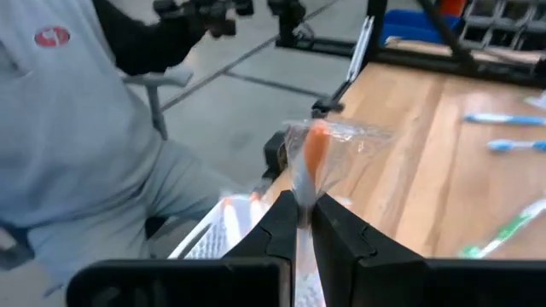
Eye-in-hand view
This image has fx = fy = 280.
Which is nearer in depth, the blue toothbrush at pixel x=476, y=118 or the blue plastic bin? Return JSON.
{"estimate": "blue toothbrush"}
